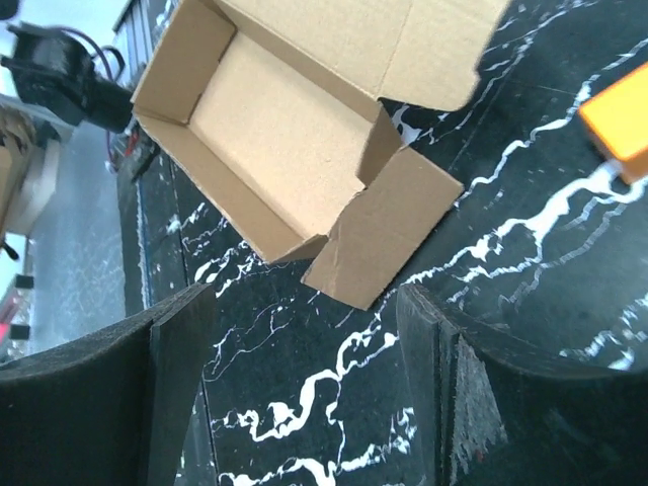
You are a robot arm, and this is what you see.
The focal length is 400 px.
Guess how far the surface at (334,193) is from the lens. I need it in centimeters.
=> Approximately 26.2 cm.
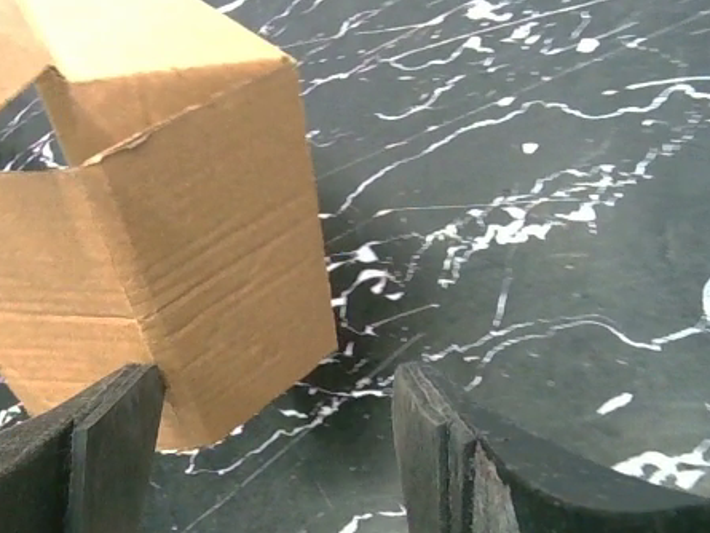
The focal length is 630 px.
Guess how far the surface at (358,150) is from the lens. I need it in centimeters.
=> Approximately 28.4 cm.
